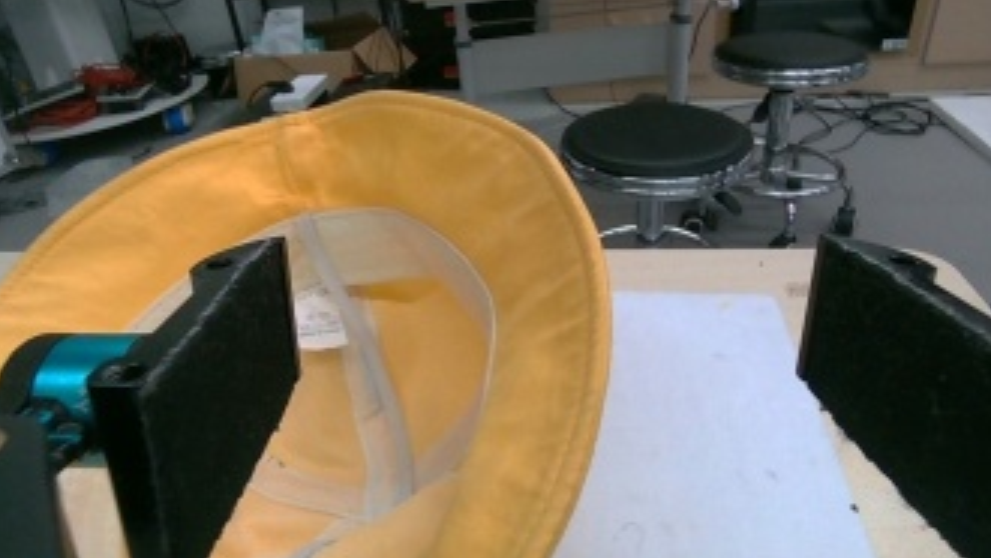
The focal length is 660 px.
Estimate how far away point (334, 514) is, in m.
0.23
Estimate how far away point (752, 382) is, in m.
0.28
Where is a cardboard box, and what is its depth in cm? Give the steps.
Location: (361, 46)
Endpoints: (236, 72), (395, 41)
Apparent size = √((395 − 236)² + (72 − 41)²) = 162 px
Actual size ≈ 64.7 cm
Distance = focal length × actual size ÷ apparent size = 660 × 64.7 ÷ 162 = 263.6 cm
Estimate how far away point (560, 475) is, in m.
0.12
